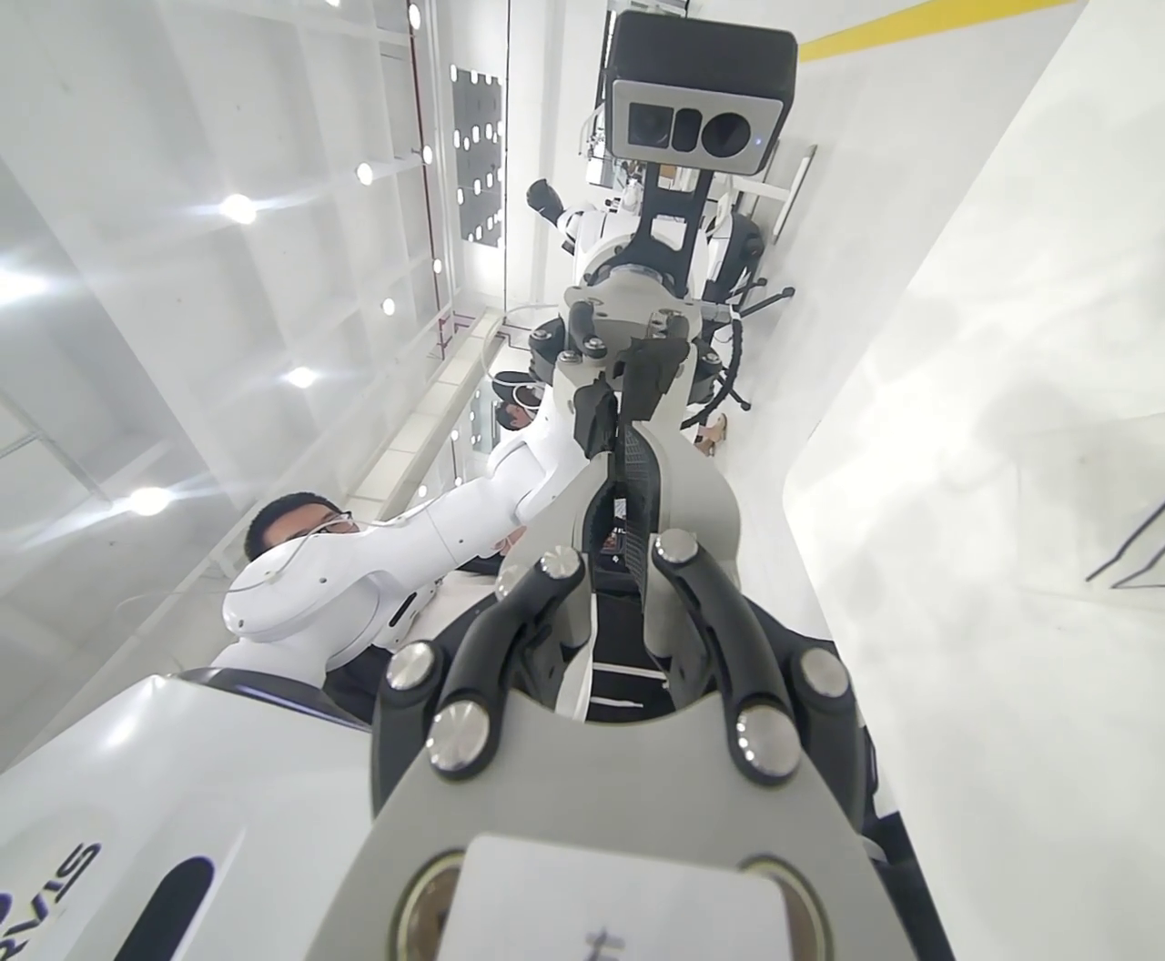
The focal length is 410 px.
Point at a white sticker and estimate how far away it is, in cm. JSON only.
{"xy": [528, 899], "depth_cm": 4.5}
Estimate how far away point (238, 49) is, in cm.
344.4
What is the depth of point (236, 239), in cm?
372.3
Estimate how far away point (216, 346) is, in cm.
372.2
